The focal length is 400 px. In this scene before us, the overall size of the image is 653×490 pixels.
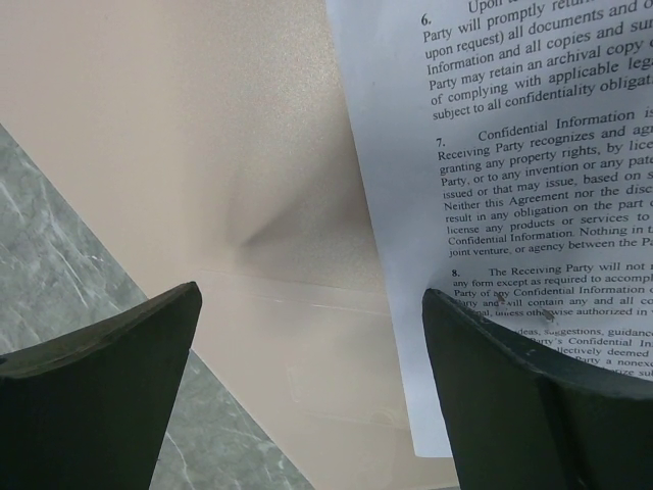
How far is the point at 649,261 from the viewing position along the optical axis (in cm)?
12.1

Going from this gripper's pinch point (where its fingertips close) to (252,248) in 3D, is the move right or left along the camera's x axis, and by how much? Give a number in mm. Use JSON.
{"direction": "left", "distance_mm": 24}

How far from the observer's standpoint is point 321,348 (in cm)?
18.1

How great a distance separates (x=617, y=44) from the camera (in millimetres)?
100

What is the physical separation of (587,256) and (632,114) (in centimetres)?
4.4

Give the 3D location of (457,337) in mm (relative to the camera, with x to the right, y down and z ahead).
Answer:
(36, 25, 109)

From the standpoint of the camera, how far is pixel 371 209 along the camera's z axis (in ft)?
0.46

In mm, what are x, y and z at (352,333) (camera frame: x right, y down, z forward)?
(12, 37, 171)

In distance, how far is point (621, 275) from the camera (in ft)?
0.41

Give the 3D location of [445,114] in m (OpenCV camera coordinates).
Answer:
(0.036, -0.040, 0.120)

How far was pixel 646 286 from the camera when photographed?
0.12 meters

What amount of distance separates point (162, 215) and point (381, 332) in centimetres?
10.6

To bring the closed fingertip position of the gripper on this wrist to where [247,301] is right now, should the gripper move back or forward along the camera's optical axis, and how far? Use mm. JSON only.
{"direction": "forward", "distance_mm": 32}

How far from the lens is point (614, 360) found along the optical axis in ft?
0.46

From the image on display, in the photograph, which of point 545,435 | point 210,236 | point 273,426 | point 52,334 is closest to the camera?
point 545,435

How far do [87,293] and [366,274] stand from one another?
16.1 centimetres

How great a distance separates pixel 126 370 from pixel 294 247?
3.10 inches

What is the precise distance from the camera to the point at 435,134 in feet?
0.40

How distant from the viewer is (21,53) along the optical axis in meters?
0.16

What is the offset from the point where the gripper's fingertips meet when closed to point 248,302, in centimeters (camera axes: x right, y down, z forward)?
(-2.9, 0.7, 3.2)

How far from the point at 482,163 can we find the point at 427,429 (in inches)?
4.97

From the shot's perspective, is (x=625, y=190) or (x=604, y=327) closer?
(x=625, y=190)

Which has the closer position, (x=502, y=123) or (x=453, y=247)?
(x=502, y=123)

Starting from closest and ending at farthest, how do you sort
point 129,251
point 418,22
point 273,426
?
1. point 418,22
2. point 129,251
3. point 273,426

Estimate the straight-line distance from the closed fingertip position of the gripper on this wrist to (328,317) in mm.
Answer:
26

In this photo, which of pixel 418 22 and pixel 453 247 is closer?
pixel 418 22

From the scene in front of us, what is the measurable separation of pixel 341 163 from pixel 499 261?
6.4cm
